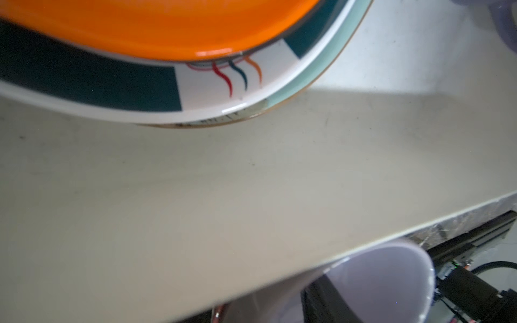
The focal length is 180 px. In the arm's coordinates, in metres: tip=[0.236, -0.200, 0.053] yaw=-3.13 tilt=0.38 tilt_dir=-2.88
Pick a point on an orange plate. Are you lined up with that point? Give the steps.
Orange plate: at (155, 29)
Going straight down, the gripper lands at: (232, 214)
Error right in the picture ≈ -0.029 m
Error up in the picture ≈ 0.095 m
Picture right, in the arm's axes = (cos(yaw), sin(yaw)) = (cos(-3.13), sin(-3.13)) = (-1.000, -0.012)
Picture up, in the arm's axes = (-sin(yaw), cos(yaw)) = (0.012, -1.000)
Move = error right × picture right + error up × picture up = -0.029 × (-1.000, -0.012) + 0.095 × (0.012, -1.000) = (0.030, -0.095) m
New position = tip + move = (0.236, -0.200) + (0.030, -0.095) = (0.266, -0.295) m
Length of the move = √(0.030² + (-0.095)²) = 0.100 m
Lined up (within 0.02 m)? 0.100 ≥ 0.02, so no
